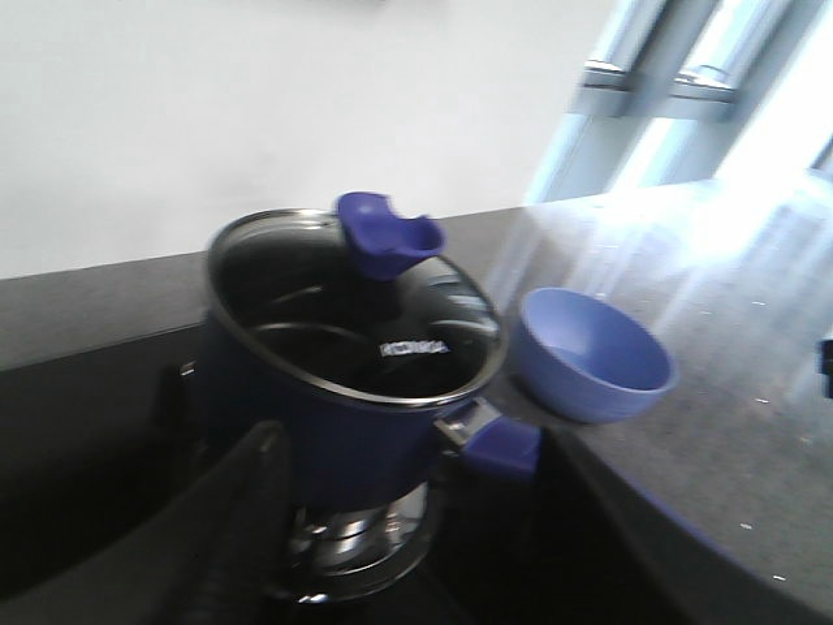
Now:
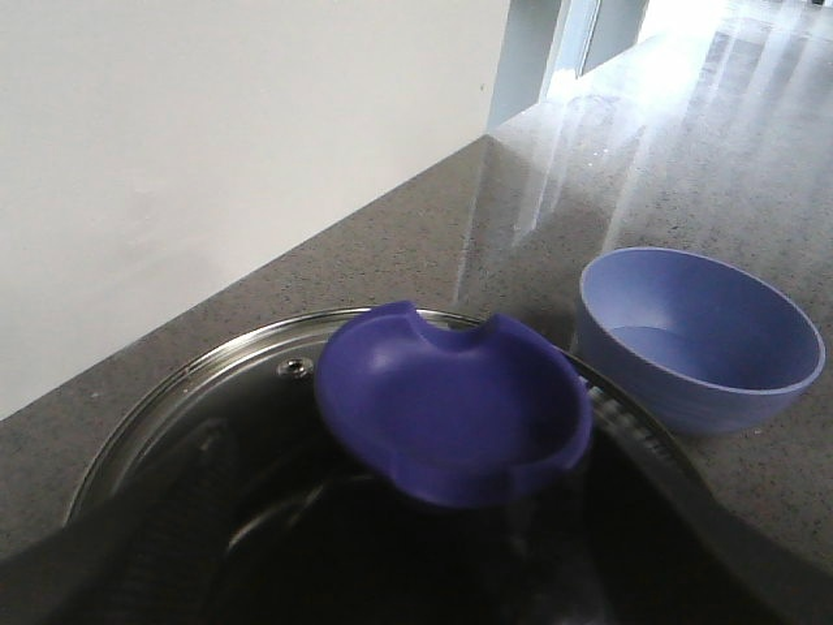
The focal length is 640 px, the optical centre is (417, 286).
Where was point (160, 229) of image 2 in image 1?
[269, 179]
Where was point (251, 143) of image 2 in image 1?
[343, 147]
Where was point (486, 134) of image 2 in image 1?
[523, 206]
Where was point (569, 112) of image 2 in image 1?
[598, 212]
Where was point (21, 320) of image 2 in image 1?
[175, 201]
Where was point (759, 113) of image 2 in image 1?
[762, 263]
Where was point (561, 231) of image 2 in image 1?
[547, 284]
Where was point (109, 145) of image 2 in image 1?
[261, 116]
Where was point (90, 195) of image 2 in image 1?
[239, 142]
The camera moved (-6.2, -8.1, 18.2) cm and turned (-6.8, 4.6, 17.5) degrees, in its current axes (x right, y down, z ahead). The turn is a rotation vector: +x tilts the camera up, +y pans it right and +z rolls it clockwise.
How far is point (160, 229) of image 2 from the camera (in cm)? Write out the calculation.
Match in image 1: (269, 179)
Lens distortion: small
With the camera's turn undone = (269, 179) rotated by (6.8, -4.6, -17.5) degrees = (172, 157)
Disparity in y = 157 - 229 = -72 px
Pixels from centre = 157 - 286 = -129 px
Depth = (focal length * move down - pixels from centre * move ahead) / disparity = (640 * (-8.1) - (-129) * 18.2) / (-72) = (-5184 - (-2347.8)) / (-72) = -2836.2 / (-72) = 39.4 cm
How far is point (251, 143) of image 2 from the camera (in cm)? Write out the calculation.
Match in image 1: (343, 147)
Lens distortion: small
With the camera's turn undone = (343, 147) rotated by (6.8, -4.6, -17.5) degrees = (236, 102)
Disparity in y = 102 - 143 = -41 px
Pixels from centre = 102 - 286 = -184 px
Depth = (focal length * move down - pixels from centre * move ahead) / disparity = (640 * (-8.1) - (-184) * 18.2) / (-41) = (-5184 - (-3348.8)) / (-41) = -1835.2 / (-41) = 44.8 cm
